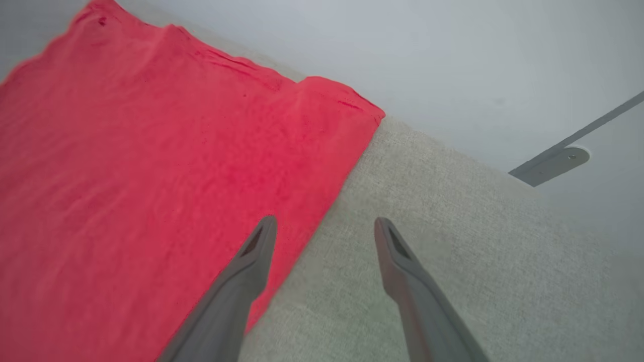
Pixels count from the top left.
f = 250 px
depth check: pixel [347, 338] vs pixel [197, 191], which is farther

pixel [197, 191]

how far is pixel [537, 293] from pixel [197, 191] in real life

about 11.5 inches

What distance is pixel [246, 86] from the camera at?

about 10.3 inches

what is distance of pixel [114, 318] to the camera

about 6.5 inches

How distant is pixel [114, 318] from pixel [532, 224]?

about 13.4 inches

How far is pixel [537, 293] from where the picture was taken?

about 7.8 inches

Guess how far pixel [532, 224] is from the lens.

about 8.6 inches

